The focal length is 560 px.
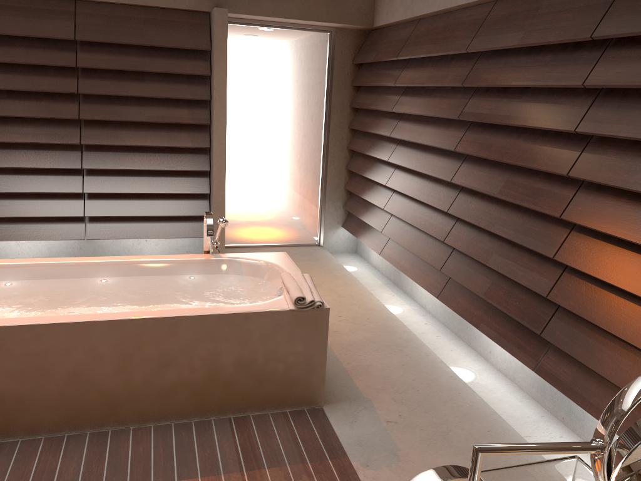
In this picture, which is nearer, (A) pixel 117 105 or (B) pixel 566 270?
(B) pixel 566 270

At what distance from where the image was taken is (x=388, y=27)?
4603 millimetres

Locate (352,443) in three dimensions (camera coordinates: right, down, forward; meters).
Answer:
(0.14, 0.86, 2.36)

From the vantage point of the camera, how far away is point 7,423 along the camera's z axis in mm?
2233

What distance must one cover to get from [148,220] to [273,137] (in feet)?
4.36

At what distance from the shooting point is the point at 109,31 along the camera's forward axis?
163 inches

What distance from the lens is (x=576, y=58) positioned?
2.45 m

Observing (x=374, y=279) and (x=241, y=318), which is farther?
(x=374, y=279)

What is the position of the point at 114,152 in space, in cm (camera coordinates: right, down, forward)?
(-163, -70, 439)

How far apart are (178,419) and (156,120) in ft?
8.75

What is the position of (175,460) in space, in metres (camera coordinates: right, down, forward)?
(-0.57, 0.87, 2.19)

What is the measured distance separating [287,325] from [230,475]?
2.15 ft

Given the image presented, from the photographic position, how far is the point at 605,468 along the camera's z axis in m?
0.54

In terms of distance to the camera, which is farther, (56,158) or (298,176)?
(298,176)

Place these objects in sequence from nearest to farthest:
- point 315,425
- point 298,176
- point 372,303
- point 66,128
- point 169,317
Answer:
1. point 169,317
2. point 315,425
3. point 372,303
4. point 66,128
5. point 298,176

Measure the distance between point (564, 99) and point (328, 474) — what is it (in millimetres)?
1930

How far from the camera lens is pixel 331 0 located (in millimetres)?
4566

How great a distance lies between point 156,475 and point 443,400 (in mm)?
1391

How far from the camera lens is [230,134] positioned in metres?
4.90

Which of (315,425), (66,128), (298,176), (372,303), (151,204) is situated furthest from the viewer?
(298,176)

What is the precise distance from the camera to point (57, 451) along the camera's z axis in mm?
2197

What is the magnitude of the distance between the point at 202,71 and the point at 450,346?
9.15 ft

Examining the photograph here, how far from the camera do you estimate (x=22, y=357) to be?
2183 millimetres
